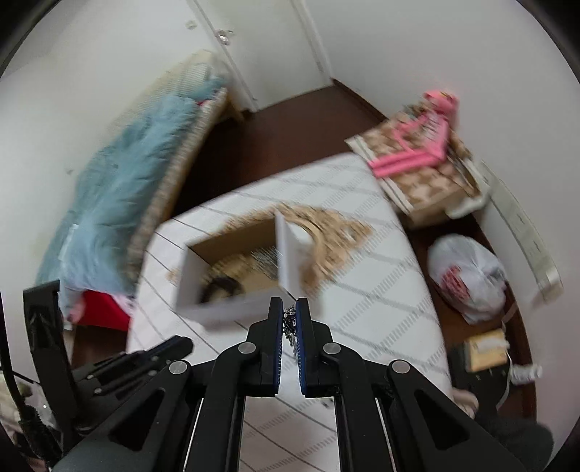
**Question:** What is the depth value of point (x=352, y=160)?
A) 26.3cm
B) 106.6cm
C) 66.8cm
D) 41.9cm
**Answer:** D

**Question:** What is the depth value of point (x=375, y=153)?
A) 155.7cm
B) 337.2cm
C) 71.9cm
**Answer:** C

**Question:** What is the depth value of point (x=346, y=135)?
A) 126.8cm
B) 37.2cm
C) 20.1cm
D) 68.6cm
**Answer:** A

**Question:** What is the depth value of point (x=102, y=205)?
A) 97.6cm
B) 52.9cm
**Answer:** B

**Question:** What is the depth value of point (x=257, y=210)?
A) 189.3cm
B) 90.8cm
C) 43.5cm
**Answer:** C

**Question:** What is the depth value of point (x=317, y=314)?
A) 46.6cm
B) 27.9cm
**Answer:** B

